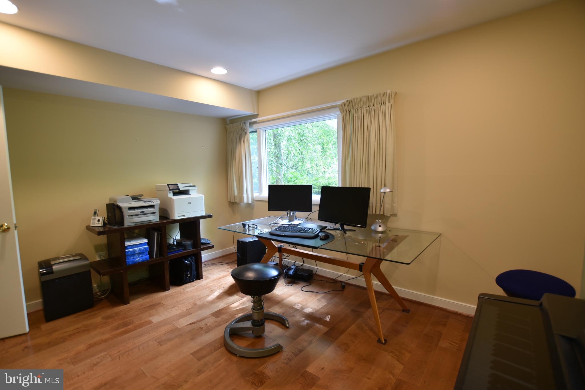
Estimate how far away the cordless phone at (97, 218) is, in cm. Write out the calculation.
Edges: (97, 208), (97, 226)
True size parallel to the image plane ≈ 19.0 cm
Size in the image = 226 - 208 = 18 px
Focal length ≈ 260 px
Distance = focal length · true size / size in the image = 260 · 19.0 / 18 = 274.4 cm
